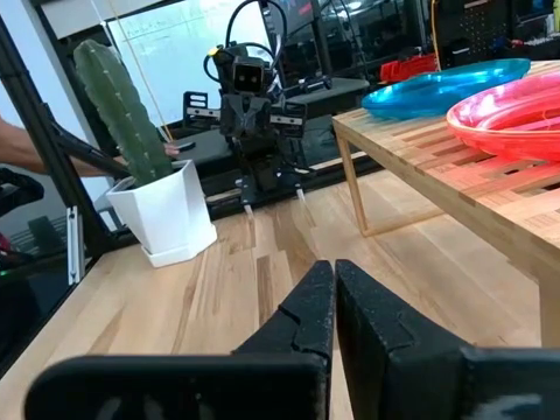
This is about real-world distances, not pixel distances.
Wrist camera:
From the point at (406, 209) to the point at (22, 397) it is 0.528 metres.
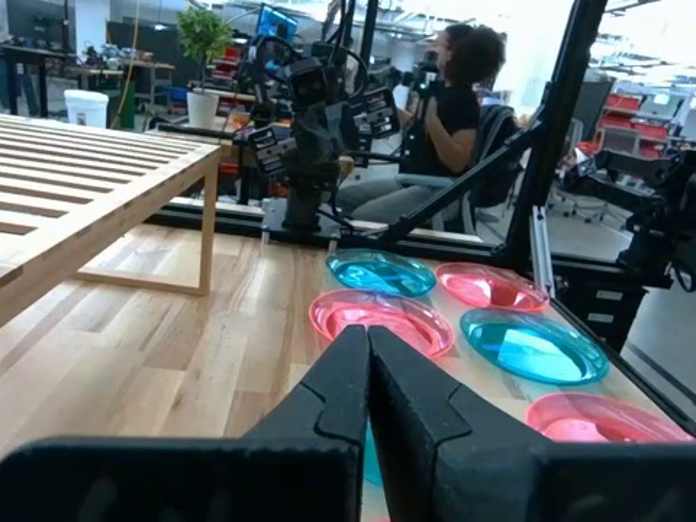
From the point at (664, 199) to the point at (3, 370) it is 0.950 metres.
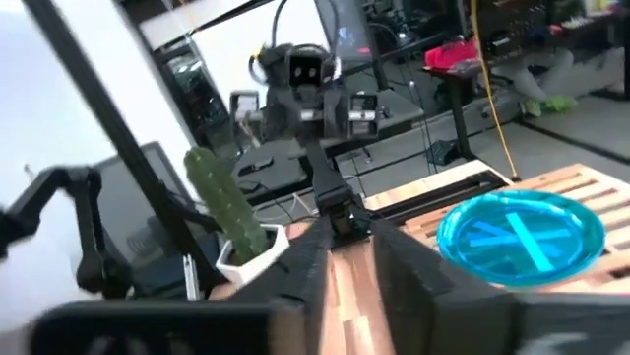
From the point at (198, 154) to the point at (492, 158) it is 2.616 metres.
